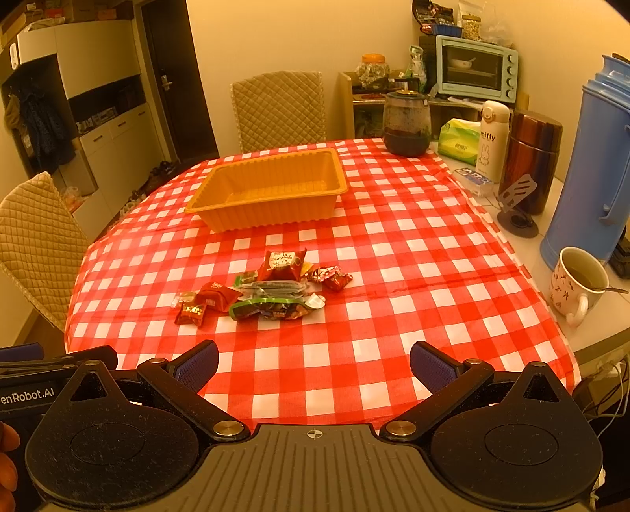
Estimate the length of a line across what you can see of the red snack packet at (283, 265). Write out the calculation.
True size ≈ 5.4 cm
Edge pixels: (261, 265), (301, 265)
Size in the image = 301 − 261 = 40 px
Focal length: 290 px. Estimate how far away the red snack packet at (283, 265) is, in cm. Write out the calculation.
Depth = focal length × true size / size in the image = 290 × 5.4 / 40 = 39.1 cm
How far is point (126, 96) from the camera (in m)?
2.148
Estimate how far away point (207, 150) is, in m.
3.038
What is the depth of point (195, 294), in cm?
36.5
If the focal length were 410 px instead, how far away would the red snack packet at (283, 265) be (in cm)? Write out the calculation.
Depth = focal length × true size / size in the image = 410 × 5.4 / 40 = 55.4 cm
